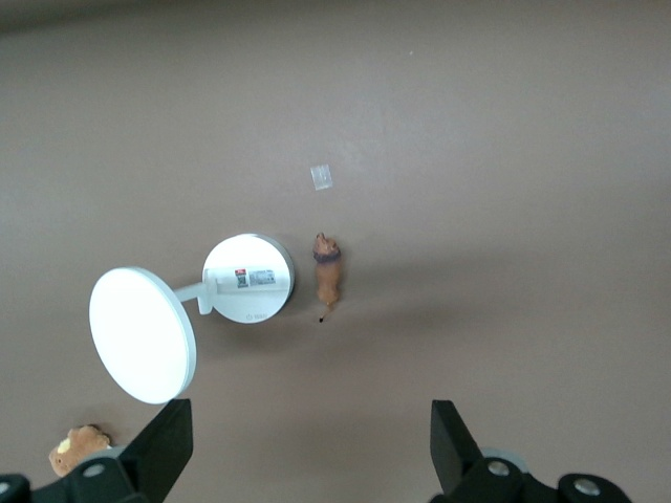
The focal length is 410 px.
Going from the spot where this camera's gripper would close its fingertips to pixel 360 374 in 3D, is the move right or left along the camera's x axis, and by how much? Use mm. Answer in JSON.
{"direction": "right", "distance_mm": 41}

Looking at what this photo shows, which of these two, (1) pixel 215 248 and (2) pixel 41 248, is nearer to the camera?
(1) pixel 215 248

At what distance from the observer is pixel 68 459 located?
58.1cm

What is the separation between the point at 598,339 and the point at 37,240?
796 millimetres

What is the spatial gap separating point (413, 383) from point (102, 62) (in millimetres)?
606

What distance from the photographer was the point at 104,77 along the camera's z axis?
0.535 metres

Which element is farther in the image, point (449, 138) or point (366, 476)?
point (366, 476)

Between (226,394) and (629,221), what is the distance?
0.601 metres

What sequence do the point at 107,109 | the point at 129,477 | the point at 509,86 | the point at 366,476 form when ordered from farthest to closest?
the point at 366,476, the point at 107,109, the point at 509,86, the point at 129,477

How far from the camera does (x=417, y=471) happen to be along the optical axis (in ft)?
1.945

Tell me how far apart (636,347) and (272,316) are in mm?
501

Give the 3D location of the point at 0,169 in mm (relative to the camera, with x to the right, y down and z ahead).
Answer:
(-472, -121, 562)

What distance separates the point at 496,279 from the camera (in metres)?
0.546

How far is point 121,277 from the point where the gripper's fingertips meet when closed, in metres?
0.234

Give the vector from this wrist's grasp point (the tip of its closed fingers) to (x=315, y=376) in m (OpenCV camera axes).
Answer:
(-0.024, 0.111, 0.417)

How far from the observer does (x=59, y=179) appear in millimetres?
560

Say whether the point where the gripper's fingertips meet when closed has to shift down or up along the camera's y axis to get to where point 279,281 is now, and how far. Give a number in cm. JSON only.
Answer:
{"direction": "up", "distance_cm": 2.9}

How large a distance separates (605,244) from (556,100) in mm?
199

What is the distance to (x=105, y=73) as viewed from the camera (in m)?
0.535

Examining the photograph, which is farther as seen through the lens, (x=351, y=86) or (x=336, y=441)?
(x=336, y=441)

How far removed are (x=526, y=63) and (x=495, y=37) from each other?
51mm

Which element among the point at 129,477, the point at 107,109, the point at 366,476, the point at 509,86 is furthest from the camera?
the point at 366,476

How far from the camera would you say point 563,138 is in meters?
0.514

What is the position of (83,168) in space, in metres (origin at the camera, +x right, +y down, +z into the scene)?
(-0.352, -0.121, 0.555)

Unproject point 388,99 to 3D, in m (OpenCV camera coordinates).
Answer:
(0.064, -0.201, 0.519)

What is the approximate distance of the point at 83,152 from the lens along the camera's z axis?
55.2cm

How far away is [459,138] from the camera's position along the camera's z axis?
522mm
